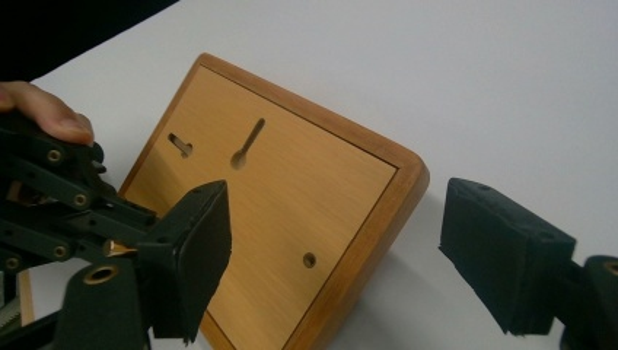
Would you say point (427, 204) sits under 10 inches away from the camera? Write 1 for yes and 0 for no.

1

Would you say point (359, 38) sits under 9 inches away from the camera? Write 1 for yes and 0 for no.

0

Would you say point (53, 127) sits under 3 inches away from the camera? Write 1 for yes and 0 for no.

0

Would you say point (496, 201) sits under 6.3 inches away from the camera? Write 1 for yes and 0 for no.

1

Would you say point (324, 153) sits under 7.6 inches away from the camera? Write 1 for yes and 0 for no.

1

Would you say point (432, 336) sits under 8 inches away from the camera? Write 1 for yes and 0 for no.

1

